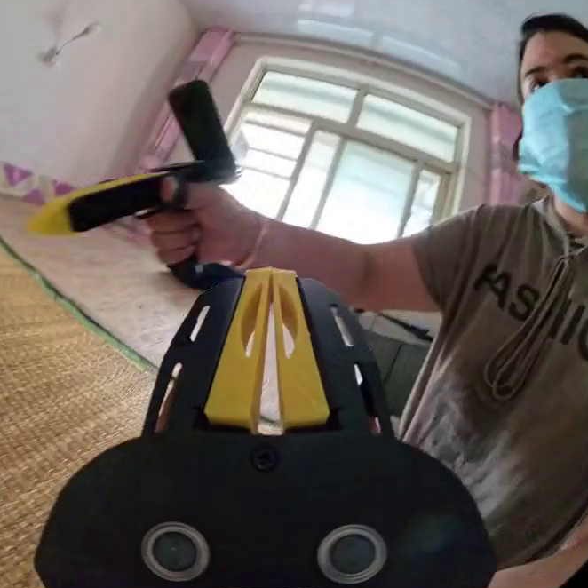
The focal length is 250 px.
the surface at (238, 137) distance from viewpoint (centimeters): 212.8
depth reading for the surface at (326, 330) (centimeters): 9.1
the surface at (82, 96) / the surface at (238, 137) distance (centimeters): 150.9
